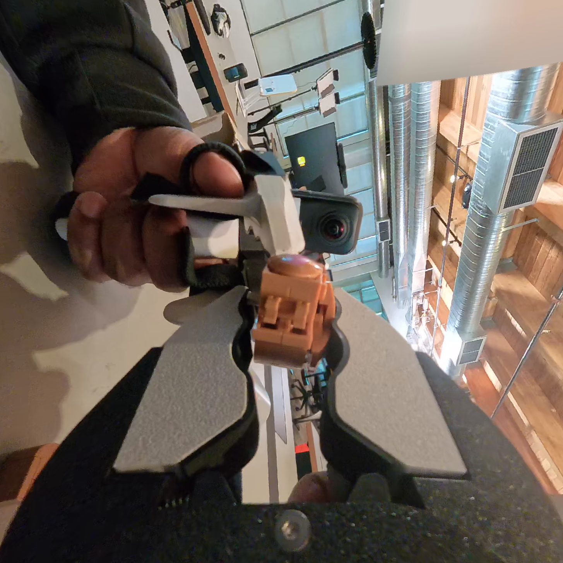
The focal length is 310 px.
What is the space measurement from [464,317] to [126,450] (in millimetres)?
4615

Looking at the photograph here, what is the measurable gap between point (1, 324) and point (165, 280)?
0.075 m

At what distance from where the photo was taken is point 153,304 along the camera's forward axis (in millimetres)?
280

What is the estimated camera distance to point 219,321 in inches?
4.08

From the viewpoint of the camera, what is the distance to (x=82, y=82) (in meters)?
0.215

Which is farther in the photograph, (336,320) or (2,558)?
(336,320)

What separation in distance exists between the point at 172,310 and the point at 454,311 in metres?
4.679

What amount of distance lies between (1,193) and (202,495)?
0.646 feet

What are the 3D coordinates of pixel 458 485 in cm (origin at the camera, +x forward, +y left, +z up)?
(5.5, -3.4, -4.0)

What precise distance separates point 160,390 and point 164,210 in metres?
0.117

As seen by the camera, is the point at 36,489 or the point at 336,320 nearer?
the point at 36,489

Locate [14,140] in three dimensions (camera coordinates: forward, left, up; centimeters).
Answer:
(19.4, 15.3, 7.9)

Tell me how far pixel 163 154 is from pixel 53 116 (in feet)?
0.326

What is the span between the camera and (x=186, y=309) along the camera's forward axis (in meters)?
0.161

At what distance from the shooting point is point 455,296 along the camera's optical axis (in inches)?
159.56

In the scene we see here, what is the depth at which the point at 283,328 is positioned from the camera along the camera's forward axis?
9.6 centimetres

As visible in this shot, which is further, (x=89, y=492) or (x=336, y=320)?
(x=336, y=320)

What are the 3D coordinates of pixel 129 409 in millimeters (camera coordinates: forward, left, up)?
(72, 36, -31)

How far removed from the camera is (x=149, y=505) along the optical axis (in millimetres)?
52

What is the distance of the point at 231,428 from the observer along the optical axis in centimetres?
6.6

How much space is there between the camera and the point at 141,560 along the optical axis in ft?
0.138
